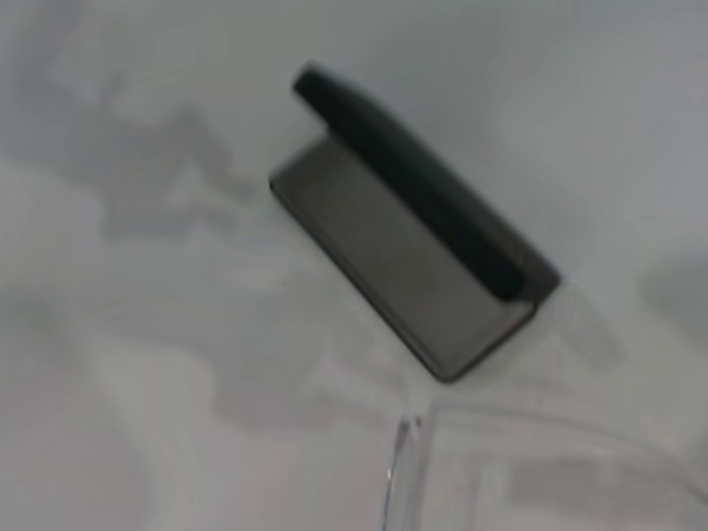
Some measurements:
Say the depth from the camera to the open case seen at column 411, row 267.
401 mm
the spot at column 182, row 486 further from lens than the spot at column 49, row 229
no
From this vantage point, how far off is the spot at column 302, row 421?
386 mm
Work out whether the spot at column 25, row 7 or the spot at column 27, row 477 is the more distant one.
the spot at column 25, row 7
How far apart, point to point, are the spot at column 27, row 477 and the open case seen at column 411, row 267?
247 mm
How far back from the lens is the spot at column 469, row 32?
456 mm
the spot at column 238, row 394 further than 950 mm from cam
no
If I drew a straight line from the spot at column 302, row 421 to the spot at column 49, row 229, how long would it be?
223 mm
